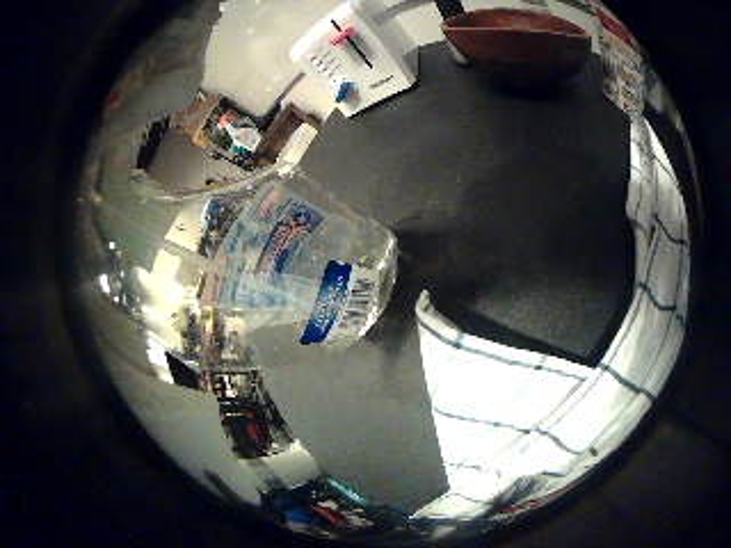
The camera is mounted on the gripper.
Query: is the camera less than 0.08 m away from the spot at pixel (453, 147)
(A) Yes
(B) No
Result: (B)
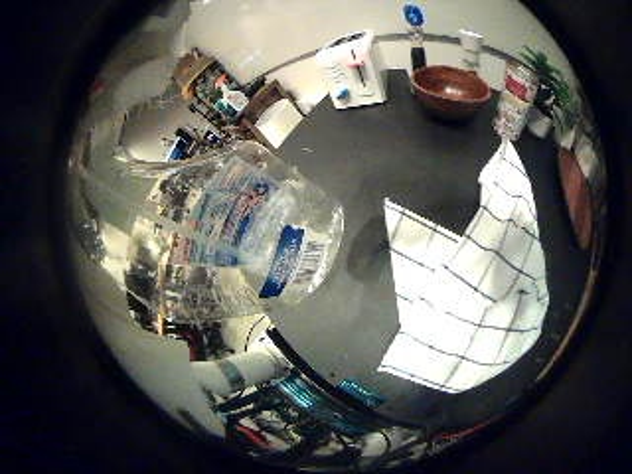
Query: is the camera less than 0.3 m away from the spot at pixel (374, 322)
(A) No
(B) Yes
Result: (B)
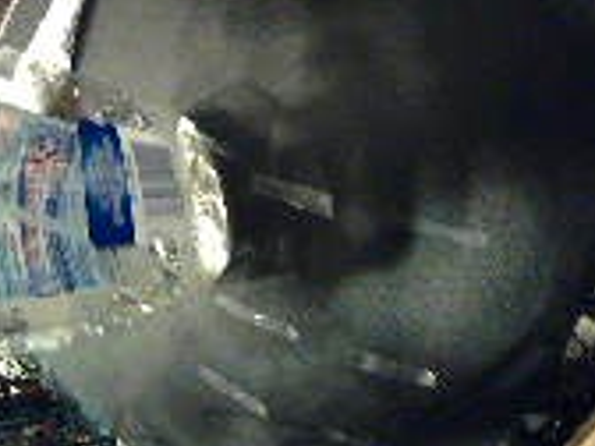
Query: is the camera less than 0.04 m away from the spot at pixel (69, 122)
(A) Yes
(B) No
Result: (B)
